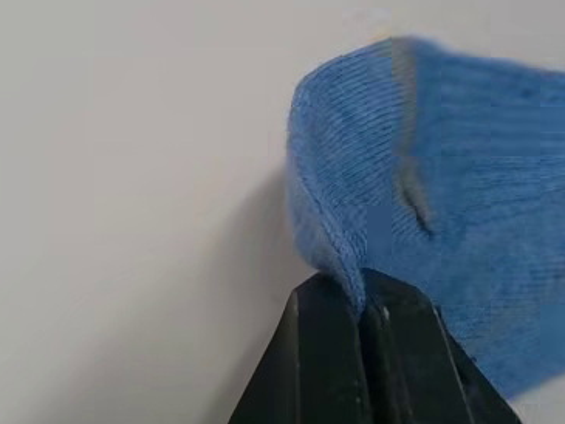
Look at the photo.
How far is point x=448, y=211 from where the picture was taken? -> Approx. 117 mm
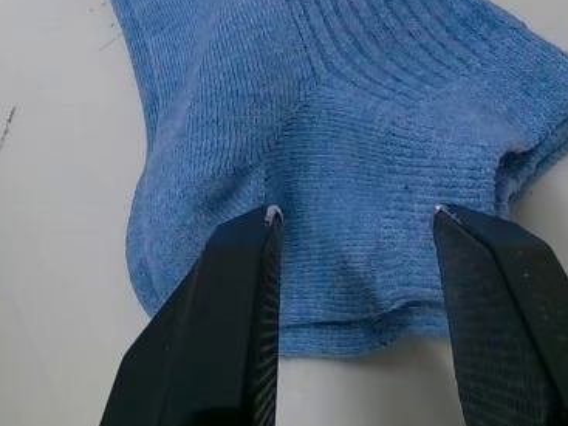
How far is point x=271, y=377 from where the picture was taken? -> Approx. 76 mm
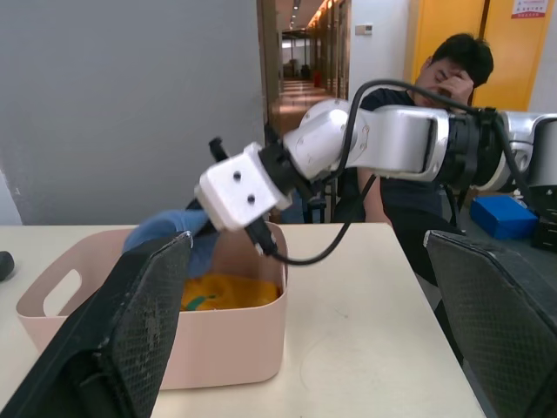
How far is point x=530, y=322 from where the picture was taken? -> Approx. 60 mm
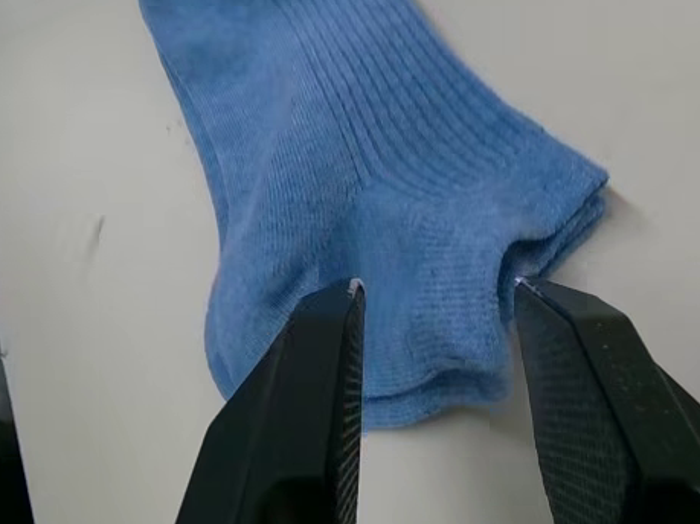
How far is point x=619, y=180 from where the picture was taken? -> Approx. 137 mm
